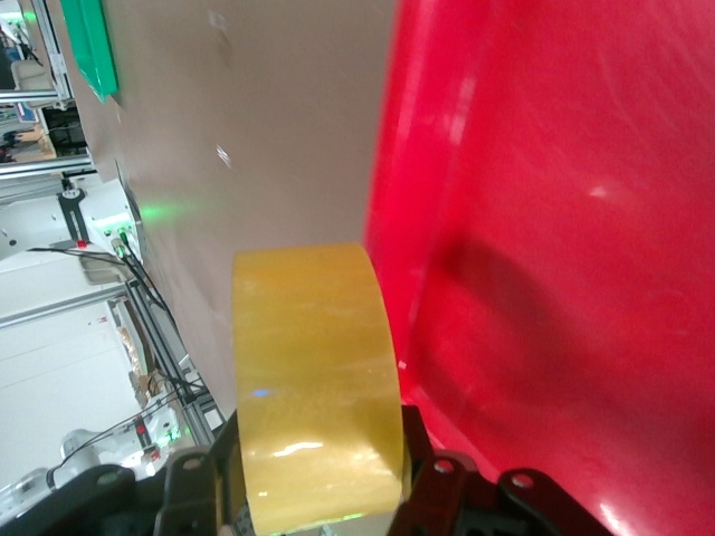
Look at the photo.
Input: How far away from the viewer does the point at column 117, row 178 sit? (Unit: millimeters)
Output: around 1181 mm
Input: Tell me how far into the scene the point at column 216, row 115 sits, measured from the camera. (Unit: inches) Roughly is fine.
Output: around 18 in
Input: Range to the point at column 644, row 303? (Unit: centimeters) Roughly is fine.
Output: around 15 cm
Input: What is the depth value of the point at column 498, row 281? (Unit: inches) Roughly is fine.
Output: around 8 in
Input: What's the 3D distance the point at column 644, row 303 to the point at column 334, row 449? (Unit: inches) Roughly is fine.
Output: around 5 in
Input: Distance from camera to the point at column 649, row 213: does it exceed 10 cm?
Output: yes
